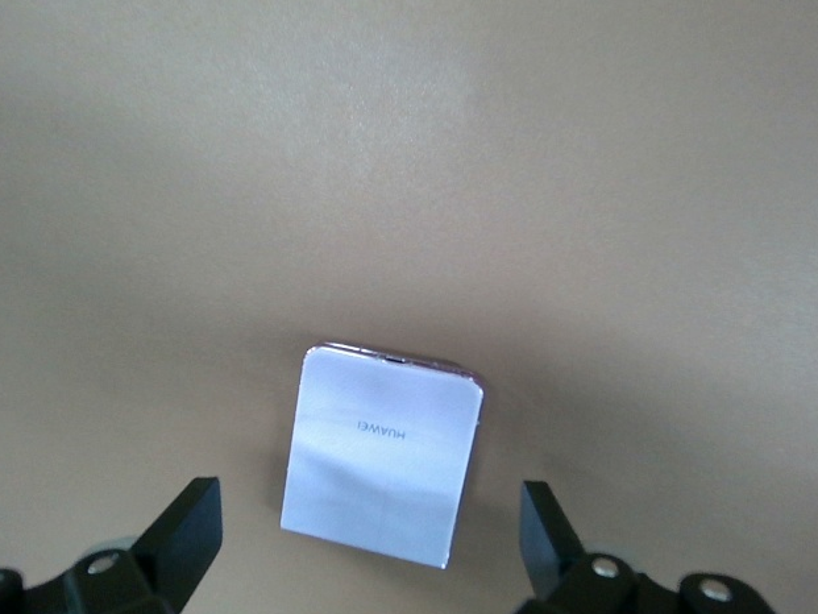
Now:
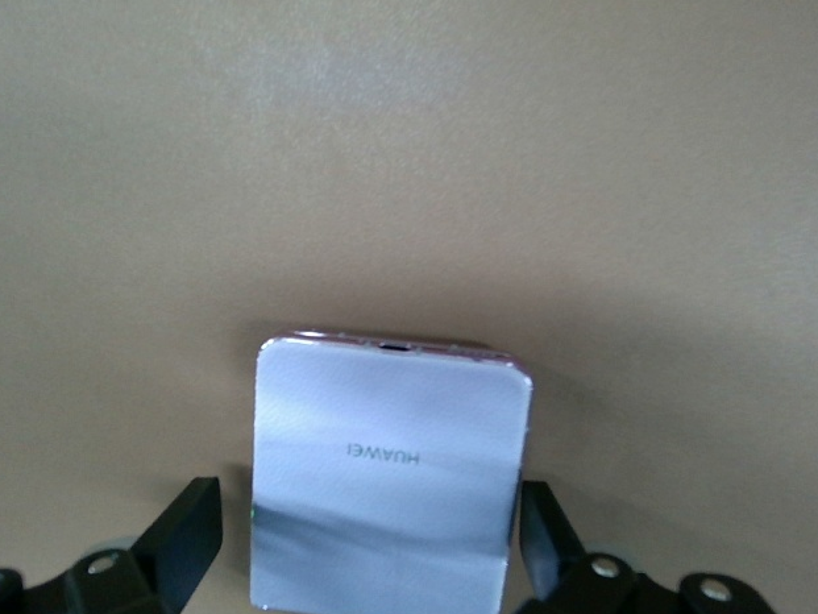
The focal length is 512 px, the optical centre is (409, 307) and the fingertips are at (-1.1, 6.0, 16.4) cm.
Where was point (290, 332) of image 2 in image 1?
[325, 343]
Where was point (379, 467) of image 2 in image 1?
[378, 439]
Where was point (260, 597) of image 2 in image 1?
[287, 523]
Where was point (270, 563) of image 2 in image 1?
[297, 500]
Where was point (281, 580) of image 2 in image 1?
[303, 512]
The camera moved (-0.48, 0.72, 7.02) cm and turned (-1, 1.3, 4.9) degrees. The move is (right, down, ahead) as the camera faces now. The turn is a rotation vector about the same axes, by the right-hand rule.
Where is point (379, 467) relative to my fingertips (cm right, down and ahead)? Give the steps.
In image 1: (378, 439)
Lens distortion: small
Without the rotation = (378, 439) rotated by (1, -1.3, -4.9) degrees = (377, 432)
Parallax in y = 432 - 467 = -35 px
Pixels from centre = 432 - 307 = 125 px
Depth = (focal length · move down - pixels from centre · move ahead) / parallax = (512 · 0.72 - 125 · 7.02) / (-35) = (368.64 - 877.5) / (-35) = -508.86 / (-35) = 14.5 cm
Right of the camera = (x - centre x) · depth / focal length = (379 - 409) · 14.5 / 512 = -0.8 cm
Down from the camera = (y - centre y) · depth / focal length = (467 - 307) · 14.5 / 512 = 4.5 cm
From the fingertips = (right, down, depth) - fingertips = (-0.8, 4.5, 14.5) - (-1.1, 6.0, 16.4) = (0.3, -1.5, -1.9) cm
If I closed now, would that point be between the fingertips? maybe
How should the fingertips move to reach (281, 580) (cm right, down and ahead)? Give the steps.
In image 1: (303, 512)
Lens distortion: small
Without the rotation = (303, 512) rotated by (1, -1.3, -4.9) degrees = (309, 511)
Parallax in y = 511 - 580 = -69 px
Pixels from centre = 511 - 307 = 204 px
Depth = (focal length · move down - pixels from centre · move ahead) / parallax = (512 · 0.72 - 204 · 7.02) / (-69) = (368.64 - 1432.08) / (-69) = -1063.44 / (-69) = 15.4 cm
Right of the camera = (x - centre x) · depth / focal length = (281 - 409) · 15.4 / 512 = -3.9 cm
Down from the camera = (y - centre y) · depth / focal length = (580 - 307) · 15.4 / 512 = 8.2 cm
From the fingertips = (right, down, depth) - fingertips = (-3.9, 8.2, 15.4) - (-1.1, 6.0, 16.4) = (-2.8, 2.2, -1.0) cm
If I closed now, would that point be between the fingertips? no
